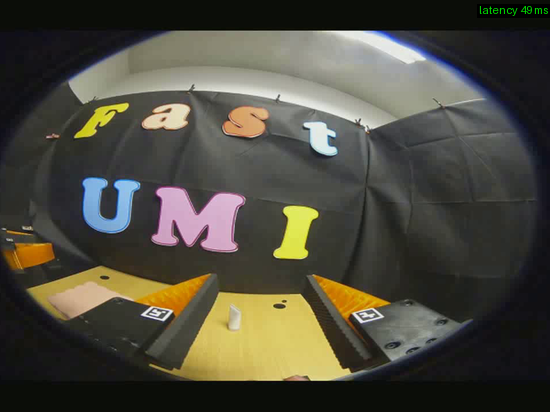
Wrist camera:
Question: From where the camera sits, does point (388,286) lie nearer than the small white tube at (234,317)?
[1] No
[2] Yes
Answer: 1

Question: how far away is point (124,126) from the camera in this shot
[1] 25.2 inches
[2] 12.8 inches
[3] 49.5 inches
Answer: 1

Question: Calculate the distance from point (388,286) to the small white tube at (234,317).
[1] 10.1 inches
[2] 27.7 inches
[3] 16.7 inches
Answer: 2

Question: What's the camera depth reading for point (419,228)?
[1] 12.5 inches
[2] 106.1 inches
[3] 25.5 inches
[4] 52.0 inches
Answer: 3

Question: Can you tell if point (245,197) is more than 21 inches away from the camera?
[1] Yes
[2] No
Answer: 1

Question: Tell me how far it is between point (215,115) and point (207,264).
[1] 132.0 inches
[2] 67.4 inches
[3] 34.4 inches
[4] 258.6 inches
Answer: 3

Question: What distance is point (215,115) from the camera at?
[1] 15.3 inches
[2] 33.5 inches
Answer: 2

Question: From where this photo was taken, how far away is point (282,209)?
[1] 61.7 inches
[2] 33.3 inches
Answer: 2

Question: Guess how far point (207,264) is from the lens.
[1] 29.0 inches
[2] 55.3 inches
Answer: 1

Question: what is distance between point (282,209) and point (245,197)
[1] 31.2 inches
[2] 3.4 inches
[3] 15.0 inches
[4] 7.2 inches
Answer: 4

